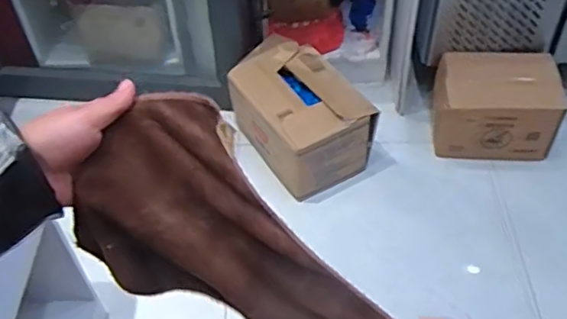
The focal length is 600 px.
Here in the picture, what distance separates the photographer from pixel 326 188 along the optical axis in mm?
1766

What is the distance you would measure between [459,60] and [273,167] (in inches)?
26.78

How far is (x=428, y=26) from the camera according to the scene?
6.151ft

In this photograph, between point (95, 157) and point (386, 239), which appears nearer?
point (95, 157)

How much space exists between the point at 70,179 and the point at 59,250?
1042 millimetres

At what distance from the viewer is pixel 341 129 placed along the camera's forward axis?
1.656m

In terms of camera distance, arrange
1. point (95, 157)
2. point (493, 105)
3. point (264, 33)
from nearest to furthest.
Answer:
point (95, 157)
point (493, 105)
point (264, 33)

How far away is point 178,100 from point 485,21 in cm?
152.7

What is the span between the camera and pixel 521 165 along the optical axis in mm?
1838

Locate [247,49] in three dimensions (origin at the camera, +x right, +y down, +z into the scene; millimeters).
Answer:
(-116, -349, 1898)

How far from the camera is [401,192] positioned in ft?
5.845

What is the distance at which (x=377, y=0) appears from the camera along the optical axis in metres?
1.956

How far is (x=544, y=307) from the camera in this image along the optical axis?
1571 mm

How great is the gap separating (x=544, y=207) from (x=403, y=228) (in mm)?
432

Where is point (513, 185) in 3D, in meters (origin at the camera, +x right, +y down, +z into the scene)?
(0.696, 0.077, 1.801)

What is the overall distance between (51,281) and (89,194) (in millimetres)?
1059

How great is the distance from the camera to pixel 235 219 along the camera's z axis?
47.6 cm

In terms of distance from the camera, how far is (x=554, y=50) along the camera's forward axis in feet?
6.111

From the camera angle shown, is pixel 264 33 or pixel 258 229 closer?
pixel 258 229

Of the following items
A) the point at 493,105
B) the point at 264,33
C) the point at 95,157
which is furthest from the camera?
the point at 264,33

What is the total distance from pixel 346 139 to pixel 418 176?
290 mm

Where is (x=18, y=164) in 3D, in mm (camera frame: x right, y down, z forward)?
(-183, 3, 412)

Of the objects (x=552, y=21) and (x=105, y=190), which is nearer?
(x=105, y=190)
